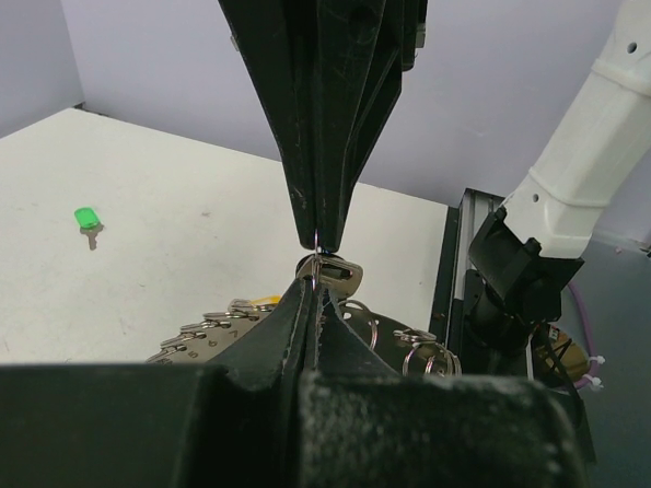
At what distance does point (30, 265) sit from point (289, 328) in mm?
496

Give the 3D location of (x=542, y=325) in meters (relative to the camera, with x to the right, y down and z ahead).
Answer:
(0.245, 0.092, 0.483)

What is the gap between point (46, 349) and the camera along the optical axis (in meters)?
0.399

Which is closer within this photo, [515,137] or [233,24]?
[233,24]

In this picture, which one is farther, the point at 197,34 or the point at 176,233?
the point at 197,34

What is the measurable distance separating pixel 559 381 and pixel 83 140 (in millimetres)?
752

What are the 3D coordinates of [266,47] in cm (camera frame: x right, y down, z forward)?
(-1.7, -5.7, 12.4)

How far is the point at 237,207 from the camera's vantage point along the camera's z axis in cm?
60.4

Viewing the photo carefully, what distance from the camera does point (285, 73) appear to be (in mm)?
128

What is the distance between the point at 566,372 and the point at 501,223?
188 mm

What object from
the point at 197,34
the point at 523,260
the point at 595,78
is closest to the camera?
the point at 595,78

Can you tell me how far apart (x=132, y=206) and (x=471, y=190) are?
0.517 meters

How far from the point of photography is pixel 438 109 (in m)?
0.642

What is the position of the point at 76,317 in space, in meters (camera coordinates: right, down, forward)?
(-0.251, 0.074, 0.431)

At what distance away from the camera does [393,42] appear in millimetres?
146

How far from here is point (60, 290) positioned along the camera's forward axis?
45.5cm

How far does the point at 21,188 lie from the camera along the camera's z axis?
58.0 cm

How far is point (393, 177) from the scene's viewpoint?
734mm

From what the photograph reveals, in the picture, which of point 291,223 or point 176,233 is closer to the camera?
point 176,233

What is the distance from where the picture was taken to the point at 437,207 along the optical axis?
666mm

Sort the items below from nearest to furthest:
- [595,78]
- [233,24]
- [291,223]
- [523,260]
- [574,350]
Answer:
[233,24] < [595,78] < [523,260] < [574,350] < [291,223]

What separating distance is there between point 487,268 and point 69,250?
1.523 ft
